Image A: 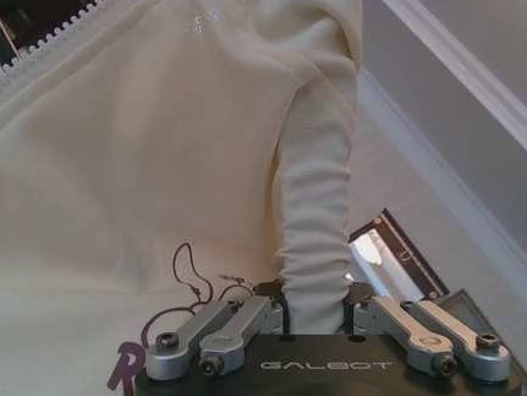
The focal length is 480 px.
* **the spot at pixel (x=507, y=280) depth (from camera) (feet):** 10.8
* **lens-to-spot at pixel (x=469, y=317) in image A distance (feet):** 10.4
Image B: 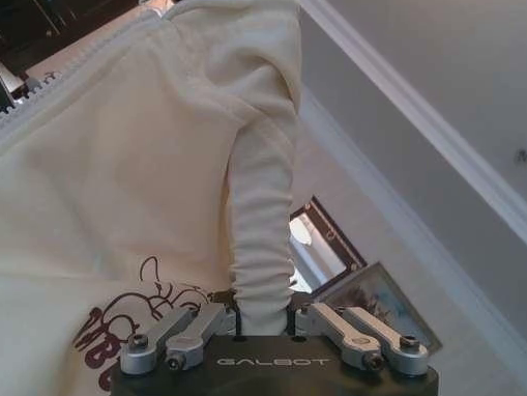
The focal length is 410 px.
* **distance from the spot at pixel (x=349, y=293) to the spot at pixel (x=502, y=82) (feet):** 6.3
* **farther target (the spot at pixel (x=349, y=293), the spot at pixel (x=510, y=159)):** spot at pixel (x=349, y=293)
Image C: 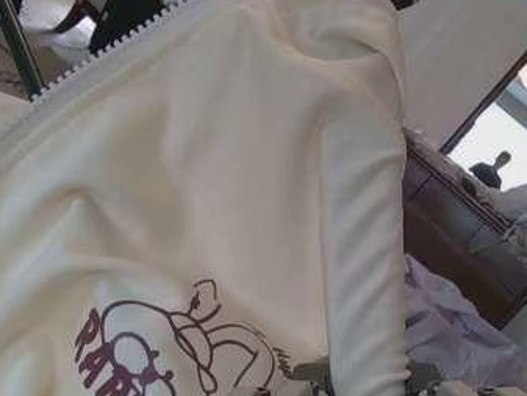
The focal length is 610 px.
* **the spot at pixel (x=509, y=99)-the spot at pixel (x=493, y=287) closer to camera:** spot at pixel (x=493, y=287)
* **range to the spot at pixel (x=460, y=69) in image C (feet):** 11.5
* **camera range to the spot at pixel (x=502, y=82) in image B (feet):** 7.1
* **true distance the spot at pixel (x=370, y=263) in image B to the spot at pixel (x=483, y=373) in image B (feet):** 3.8
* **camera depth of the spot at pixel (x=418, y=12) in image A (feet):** 9.8
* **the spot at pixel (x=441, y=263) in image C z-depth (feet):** 9.6
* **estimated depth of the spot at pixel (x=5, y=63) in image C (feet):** 9.4
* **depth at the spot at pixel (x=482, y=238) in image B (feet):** 9.5
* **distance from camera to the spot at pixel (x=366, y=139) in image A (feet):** 12.6
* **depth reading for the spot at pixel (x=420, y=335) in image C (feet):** 3.2
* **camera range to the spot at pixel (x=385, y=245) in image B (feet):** 11.6
